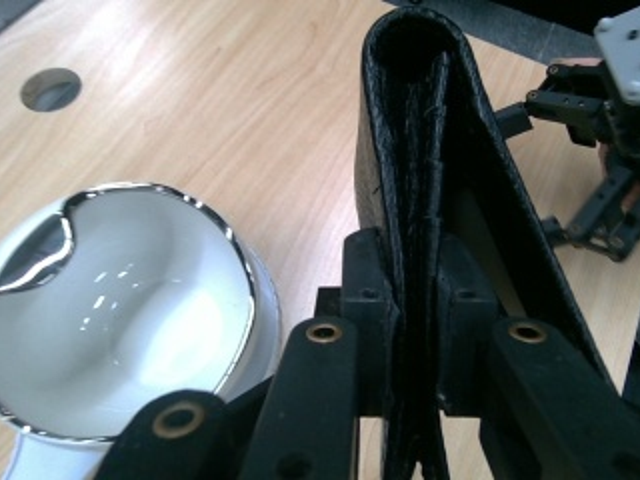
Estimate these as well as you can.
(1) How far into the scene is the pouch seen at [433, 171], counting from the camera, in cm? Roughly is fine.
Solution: 9 cm
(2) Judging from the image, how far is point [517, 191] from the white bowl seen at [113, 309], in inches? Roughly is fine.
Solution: 11 in
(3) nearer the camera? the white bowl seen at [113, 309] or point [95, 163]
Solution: the white bowl seen at [113, 309]
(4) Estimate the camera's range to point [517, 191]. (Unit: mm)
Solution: 89 mm
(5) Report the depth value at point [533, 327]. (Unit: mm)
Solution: 69 mm
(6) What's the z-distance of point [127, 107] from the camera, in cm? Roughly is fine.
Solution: 39 cm
